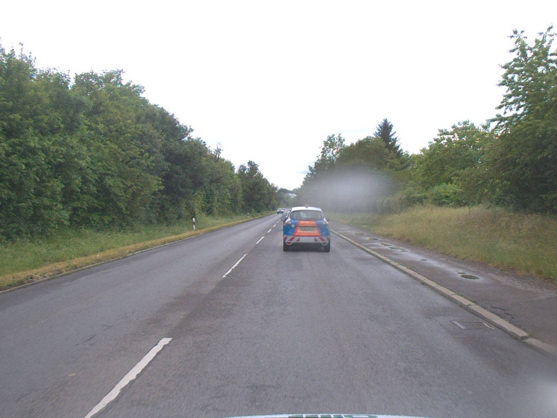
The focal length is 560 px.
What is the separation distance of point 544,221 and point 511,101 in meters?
4.79

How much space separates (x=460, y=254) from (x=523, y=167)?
1086 cm

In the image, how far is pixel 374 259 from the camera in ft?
56.0

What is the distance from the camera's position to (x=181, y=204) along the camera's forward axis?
170ft

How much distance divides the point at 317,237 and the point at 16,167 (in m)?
11.2

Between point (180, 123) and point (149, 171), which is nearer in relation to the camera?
point (149, 171)

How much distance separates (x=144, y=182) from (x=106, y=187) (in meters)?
2.68

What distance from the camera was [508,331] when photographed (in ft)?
23.4

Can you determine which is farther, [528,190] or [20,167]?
[528,190]

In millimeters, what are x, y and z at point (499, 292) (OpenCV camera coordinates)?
(3891, 1399, 9740)

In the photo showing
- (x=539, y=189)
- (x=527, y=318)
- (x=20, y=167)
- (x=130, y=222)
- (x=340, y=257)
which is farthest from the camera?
(x=130, y=222)

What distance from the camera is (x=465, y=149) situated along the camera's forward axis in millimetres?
48643

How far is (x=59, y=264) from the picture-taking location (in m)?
17.7

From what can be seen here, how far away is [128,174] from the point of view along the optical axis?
31.6 meters

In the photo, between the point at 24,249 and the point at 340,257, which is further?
the point at 24,249

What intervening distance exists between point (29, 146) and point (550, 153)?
19.0 m

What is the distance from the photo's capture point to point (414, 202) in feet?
151

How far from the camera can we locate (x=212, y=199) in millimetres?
65906

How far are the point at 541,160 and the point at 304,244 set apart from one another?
9.21 meters

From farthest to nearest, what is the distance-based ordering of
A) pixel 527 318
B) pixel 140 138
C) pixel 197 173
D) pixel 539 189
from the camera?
pixel 197 173 → pixel 140 138 → pixel 539 189 → pixel 527 318

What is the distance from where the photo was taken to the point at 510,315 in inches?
306

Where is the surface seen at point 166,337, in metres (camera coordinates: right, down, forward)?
(-1.33, 1.46, 6.80)

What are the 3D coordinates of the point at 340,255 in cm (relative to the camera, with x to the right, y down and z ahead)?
(205, 147, 1858)
